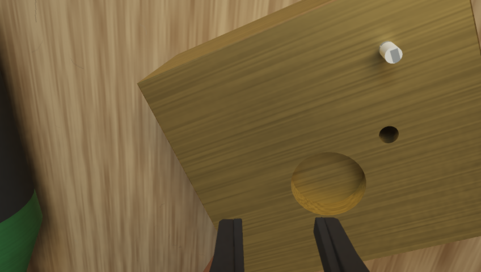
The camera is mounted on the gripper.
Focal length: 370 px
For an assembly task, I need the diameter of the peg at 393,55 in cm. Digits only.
0.4
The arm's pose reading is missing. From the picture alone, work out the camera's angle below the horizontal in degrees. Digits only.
64
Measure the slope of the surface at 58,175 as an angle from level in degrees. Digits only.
0
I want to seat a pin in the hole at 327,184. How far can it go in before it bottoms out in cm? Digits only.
0.8
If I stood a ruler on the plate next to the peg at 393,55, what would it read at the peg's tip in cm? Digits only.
0.9
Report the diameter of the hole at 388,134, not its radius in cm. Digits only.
0.6
